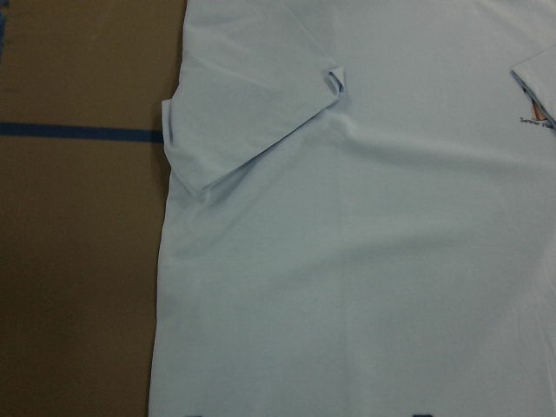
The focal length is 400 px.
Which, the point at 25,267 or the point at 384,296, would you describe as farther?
the point at 384,296

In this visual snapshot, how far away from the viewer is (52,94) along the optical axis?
0.289 m

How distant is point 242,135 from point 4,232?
17.2cm

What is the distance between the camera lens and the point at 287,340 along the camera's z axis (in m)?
0.280

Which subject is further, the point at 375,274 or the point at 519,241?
the point at 519,241

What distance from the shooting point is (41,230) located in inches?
10.34

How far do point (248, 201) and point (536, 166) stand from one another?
0.281 meters

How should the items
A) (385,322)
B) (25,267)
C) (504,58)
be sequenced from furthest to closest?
(504,58) → (385,322) → (25,267)

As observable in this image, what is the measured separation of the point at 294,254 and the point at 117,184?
0.134 m

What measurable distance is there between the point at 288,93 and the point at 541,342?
0.293 meters

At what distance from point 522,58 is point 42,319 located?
492 mm

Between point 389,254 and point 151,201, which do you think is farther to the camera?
point 389,254

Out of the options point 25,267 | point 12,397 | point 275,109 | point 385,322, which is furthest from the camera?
point 275,109

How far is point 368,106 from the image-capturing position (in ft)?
1.162

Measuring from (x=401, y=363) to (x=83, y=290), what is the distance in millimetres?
227

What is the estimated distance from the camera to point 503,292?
334 millimetres

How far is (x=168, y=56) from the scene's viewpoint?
320 millimetres

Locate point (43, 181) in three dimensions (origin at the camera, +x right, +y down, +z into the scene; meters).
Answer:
(-0.158, -0.020, 0.271)

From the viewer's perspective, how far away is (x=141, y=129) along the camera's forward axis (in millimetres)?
297

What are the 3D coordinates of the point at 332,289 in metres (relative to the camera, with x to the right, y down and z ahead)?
(0.040, 0.058, 0.297)

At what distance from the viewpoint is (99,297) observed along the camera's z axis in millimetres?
260

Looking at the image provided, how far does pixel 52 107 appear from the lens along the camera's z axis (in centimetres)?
28.6

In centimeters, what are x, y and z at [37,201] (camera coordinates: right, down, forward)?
(-15.9, -0.6, 26.7)
